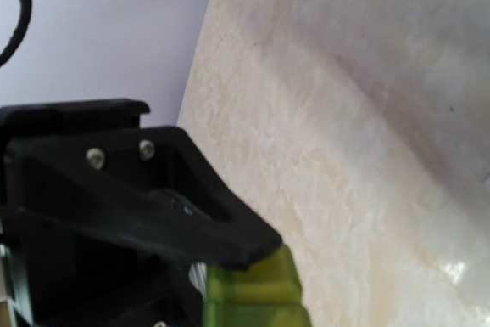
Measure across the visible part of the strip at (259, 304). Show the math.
Physical span ~ 2.3 cm
Opposite edges: (204, 304), (302, 304)
Apparent span = 302 - 204 = 98 px
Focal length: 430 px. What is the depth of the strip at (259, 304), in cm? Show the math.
Distance from the camera = focal length * physical span / apparent span = 430 * 2.3 / 98 = 10.1 cm
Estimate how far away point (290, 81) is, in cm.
33.7
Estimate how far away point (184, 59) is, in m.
0.715
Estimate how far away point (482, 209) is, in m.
0.159
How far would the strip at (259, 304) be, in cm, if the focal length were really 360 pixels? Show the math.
Distance from the camera = focal length * physical span / apparent span = 360 * 2.3 / 98 = 8.4 cm
